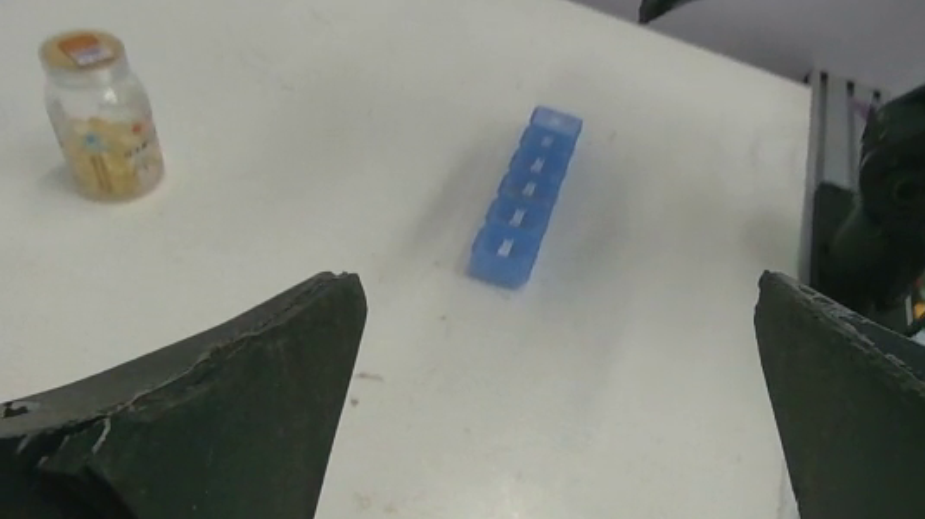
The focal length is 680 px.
The distance from the camera to the bottle comes out to 15 inches.
The true length of the bottle, not its pixel size, is 4 inches.
